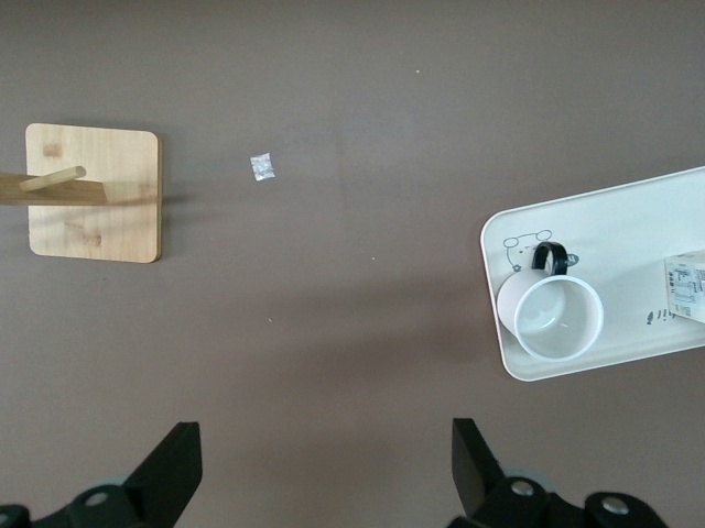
the small scrap at column 261, row 167 depth - 52.3cm.
sensor-to-milk at column 685, row 288 distance - 50.2cm.
measured depth of the cup at column 551, row 319 - 54.2cm.
the surface at column 644, row 195 depth value - 51.7cm.
camera depth of the surface at column 366, row 188 - 52.4cm.
